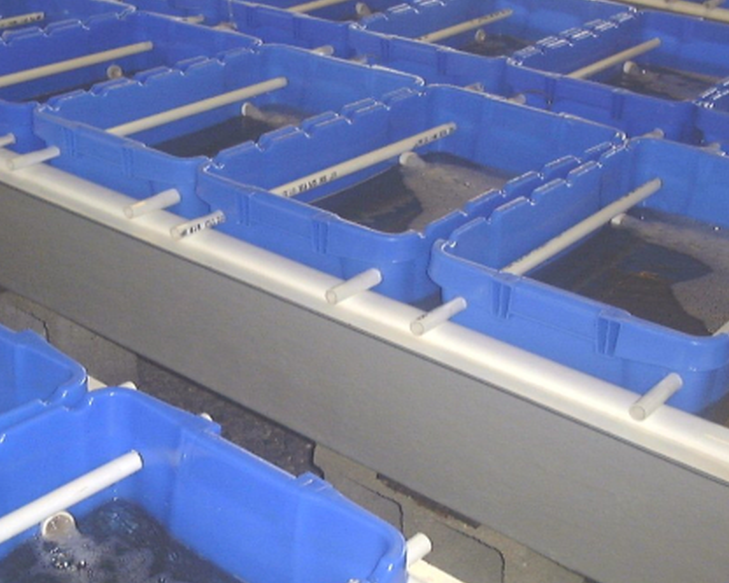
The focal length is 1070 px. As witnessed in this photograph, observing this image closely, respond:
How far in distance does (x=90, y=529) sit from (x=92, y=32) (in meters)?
1.45

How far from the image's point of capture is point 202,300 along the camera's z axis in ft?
5.36

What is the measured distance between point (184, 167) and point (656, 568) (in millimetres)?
866

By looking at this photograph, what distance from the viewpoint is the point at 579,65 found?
233 centimetres

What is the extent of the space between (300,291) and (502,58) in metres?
0.83

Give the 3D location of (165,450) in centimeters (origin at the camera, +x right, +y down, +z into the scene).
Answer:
(-20, 16, 109)

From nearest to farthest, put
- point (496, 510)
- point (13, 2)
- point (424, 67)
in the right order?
point (496, 510) < point (424, 67) < point (13, 2)

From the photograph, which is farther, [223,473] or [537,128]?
[537,128]

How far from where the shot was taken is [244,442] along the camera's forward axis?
218 centimetres

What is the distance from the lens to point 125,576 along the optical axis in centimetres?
110

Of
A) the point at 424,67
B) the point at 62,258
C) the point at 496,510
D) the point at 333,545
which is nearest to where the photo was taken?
the point at 333,545

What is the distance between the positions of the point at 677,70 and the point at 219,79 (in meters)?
1.09

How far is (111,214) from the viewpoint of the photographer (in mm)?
1669

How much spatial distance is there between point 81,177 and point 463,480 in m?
0.82

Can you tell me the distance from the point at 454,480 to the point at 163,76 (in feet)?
3.19

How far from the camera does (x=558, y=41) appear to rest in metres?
2.25

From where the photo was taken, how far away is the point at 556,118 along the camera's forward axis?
1.82 m

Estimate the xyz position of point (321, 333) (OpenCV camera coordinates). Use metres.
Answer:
(-0.06, 0.06, 1.49)

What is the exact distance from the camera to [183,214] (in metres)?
1.67

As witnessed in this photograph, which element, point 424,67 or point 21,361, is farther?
point 424,67

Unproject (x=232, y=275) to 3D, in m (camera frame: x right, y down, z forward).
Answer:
(-0.19, -0.02, 1.54)

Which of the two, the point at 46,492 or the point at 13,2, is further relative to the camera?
the point at 13,2

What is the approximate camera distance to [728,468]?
118 cm
